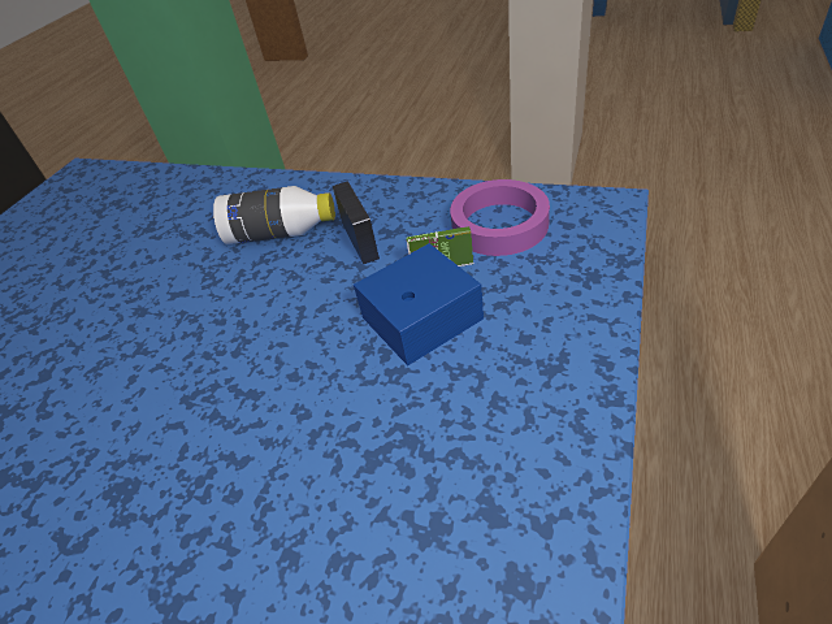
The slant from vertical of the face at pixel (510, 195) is 0 deg.
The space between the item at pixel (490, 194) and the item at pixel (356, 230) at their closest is 8 cm.
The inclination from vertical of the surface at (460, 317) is 0 deg.
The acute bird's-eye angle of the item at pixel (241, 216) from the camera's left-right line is 2 deg.
